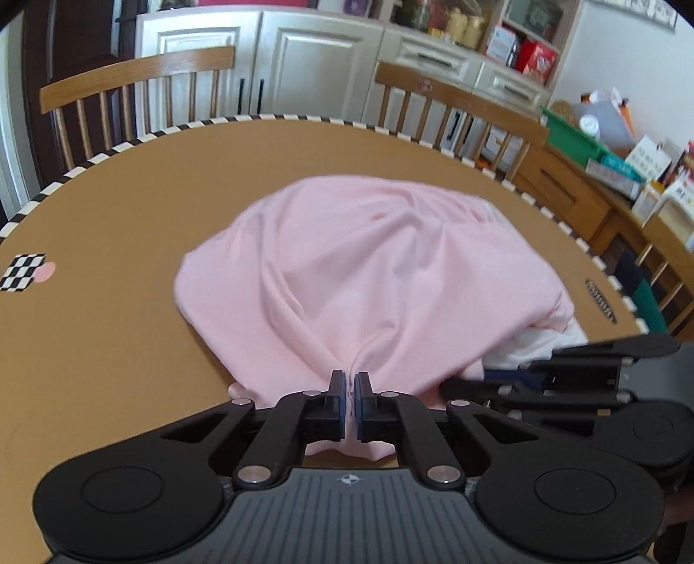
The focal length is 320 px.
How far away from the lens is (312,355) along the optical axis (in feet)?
0.55

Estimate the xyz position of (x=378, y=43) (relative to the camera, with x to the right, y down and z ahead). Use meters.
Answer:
(0.093, -0.863, 0.817)

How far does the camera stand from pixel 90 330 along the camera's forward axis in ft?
0.59

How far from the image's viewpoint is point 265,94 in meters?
0.88

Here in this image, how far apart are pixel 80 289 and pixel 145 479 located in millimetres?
239

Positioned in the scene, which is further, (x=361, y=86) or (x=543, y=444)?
(x=361, y=86)

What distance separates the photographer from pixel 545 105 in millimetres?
1066

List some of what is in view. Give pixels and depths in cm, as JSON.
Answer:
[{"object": "table", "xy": [109, 330], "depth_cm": 18.6}]

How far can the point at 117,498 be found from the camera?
4.3cm

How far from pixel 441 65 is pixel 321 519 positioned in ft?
4.22

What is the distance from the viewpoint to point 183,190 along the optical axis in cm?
31.2

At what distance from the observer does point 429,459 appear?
6.6 cm

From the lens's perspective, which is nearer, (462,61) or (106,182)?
(106,182)

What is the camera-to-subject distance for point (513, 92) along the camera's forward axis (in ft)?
3.31

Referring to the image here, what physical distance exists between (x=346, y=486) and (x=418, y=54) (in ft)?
4.05

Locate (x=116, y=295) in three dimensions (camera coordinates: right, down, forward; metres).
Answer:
(-0.185, -0.006, 0.206)

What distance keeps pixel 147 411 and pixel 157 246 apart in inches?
6.12

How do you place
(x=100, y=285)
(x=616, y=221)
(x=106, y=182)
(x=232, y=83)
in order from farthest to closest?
(x=232, y=83) > (x=616, y=221) > (x=106, y=182) > (x=100, y=285)
